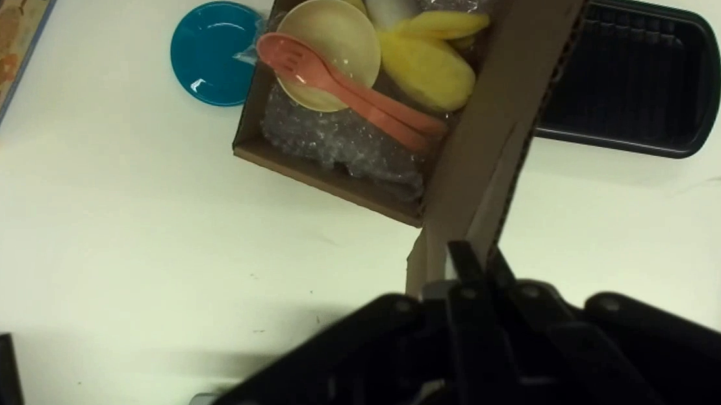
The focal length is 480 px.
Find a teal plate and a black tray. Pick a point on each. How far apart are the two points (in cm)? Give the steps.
Teal plate: at (216, 52), depth ~ 45.8 cm
Black tray: at (632, 75), depth ~ 48.6 cm
Gap across the image ~ 41.5 cm
Depth gap = 48.6 - 45.8 = 2.8 cm
Total distance = sqrt(gap across the image**2 + depth gap**2) = sqrt(41.5**2 + 2.8**2) = 41.6 cm
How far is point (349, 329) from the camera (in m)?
0.111
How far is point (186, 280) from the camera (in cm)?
45.6
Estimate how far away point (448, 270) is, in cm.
15.3
